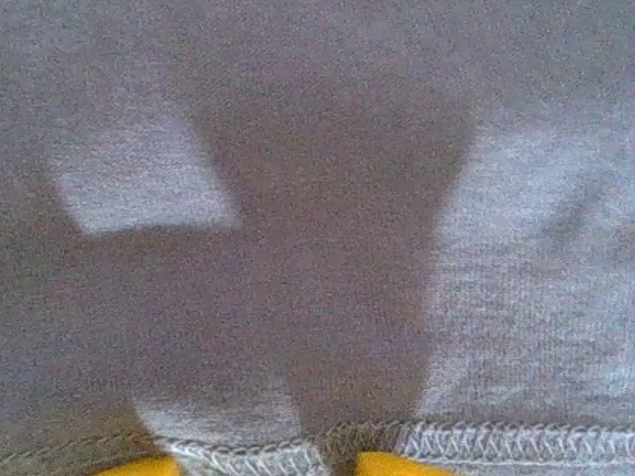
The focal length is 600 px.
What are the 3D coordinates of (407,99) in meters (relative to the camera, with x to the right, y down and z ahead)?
(0.011, -0.018, 0.078)

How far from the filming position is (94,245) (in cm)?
7.7

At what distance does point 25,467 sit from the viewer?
82mm

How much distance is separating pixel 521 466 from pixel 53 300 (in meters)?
0.074

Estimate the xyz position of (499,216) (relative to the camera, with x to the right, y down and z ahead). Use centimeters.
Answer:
(2.4, -0.3, 8.3)

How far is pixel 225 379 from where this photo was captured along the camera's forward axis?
0.082 m

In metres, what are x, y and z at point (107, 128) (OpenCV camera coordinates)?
(-0.027, -0.014, 0.074)

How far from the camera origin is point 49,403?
0.081 meters

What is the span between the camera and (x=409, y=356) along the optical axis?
3.38 inches

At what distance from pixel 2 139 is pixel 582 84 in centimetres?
7.6

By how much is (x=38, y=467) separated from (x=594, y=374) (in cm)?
8.3

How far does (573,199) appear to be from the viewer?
0.084 m

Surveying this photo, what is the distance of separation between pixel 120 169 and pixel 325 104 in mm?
28

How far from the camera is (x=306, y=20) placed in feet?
0.250

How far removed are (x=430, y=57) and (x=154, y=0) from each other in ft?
0.118

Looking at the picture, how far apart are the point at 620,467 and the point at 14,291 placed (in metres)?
0.094

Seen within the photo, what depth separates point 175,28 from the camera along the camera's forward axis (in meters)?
0.074

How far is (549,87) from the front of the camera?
82mm
